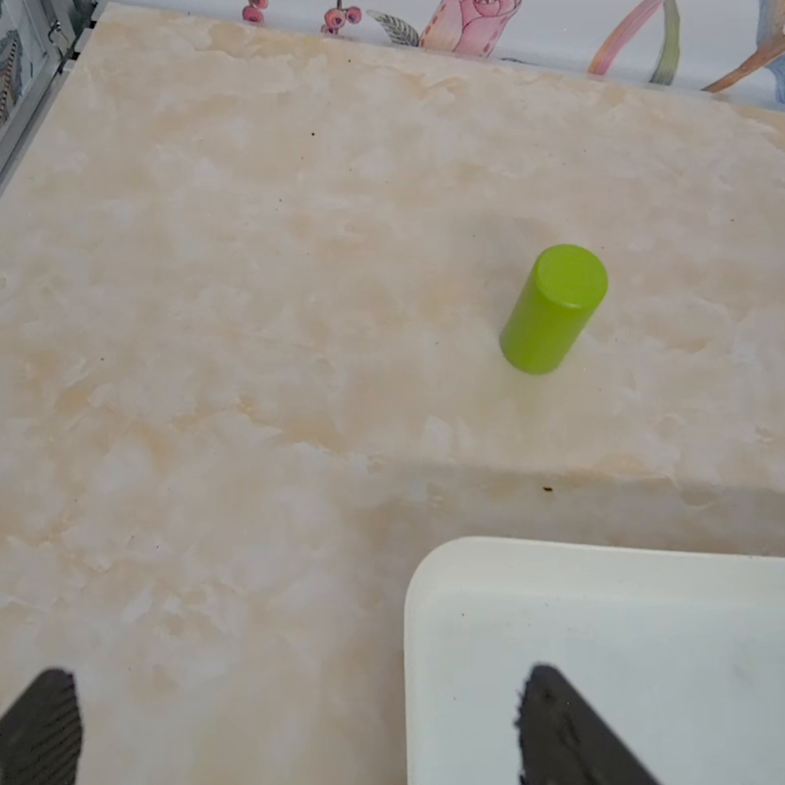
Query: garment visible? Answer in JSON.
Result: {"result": false}
